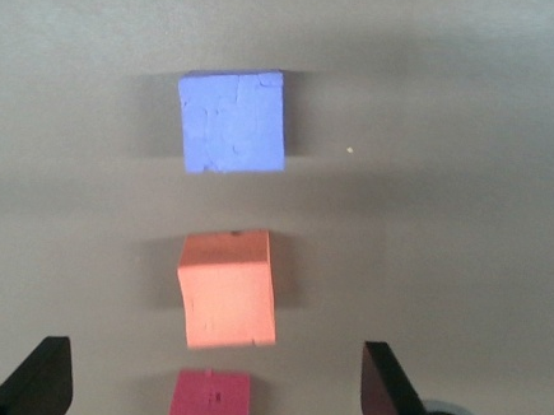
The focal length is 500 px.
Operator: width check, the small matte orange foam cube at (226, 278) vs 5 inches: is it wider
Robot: No
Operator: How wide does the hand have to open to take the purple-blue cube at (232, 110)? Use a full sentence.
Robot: The purple-blue cube at (232, 110) is roughly 2.3 inches across.
